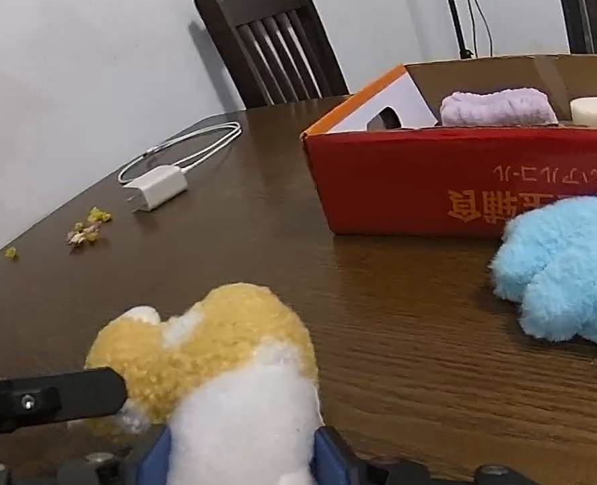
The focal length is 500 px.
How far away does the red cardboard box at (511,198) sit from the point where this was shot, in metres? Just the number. 0.256
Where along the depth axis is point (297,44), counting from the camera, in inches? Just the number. 42.1
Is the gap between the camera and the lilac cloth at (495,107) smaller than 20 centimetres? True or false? False.
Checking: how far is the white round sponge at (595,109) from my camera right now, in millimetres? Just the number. 351
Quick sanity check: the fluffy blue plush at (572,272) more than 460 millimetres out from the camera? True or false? False.
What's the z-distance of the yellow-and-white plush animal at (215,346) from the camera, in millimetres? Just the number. 148
